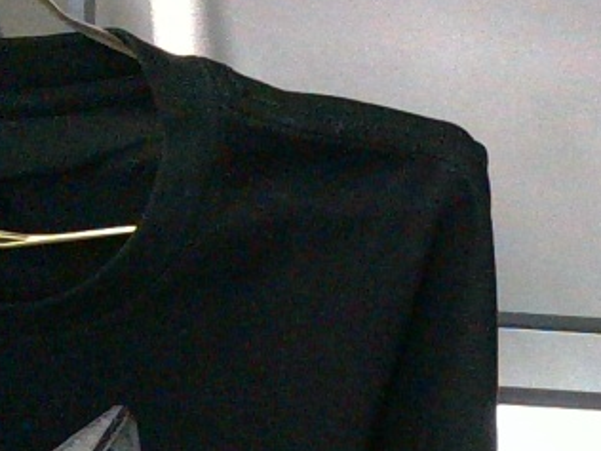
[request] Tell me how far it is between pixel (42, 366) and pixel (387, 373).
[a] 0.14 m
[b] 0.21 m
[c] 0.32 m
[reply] a
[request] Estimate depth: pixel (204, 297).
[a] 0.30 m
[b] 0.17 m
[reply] a
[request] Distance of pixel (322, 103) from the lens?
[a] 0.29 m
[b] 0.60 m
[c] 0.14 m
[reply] a
